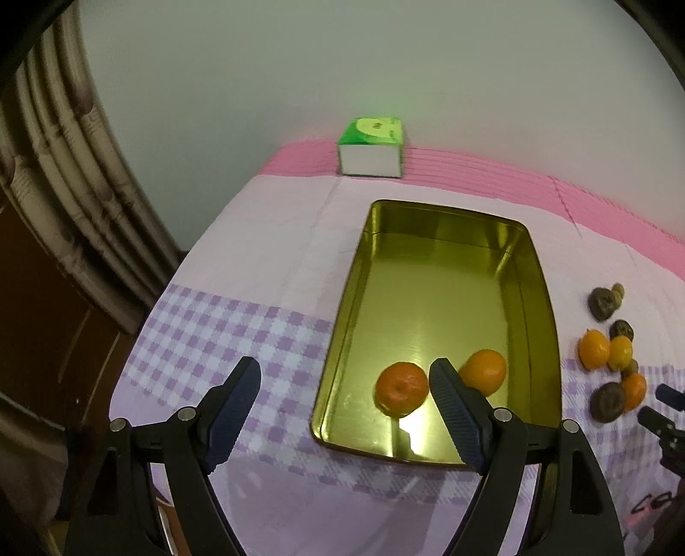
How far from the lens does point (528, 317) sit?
0.21 metres

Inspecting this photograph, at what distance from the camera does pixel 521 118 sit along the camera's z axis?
316 mm

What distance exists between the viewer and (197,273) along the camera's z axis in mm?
294

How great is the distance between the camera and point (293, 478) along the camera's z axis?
0.16 meters

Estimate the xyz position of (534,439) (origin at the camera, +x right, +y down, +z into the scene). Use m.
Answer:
(0.061, 0.048, 0.058)

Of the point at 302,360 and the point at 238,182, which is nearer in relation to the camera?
the point at 302,360

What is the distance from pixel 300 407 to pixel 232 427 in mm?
127

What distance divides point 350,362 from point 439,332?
0.08 m

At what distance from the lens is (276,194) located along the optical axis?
0.38 m

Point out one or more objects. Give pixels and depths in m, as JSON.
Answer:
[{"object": "green tissue box", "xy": [371, 147], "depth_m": 0.343}]

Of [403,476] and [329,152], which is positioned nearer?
[403,476]

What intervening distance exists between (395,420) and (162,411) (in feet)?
0.72

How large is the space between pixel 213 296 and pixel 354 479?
0.23 m

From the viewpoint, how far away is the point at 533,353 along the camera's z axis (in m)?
0.19

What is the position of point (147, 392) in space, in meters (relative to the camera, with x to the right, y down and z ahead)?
(-0.205, 0.108, 0.204)

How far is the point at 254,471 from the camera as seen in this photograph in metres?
0.16

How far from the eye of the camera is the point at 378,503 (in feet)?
0.47

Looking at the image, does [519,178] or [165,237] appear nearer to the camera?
[519,178]
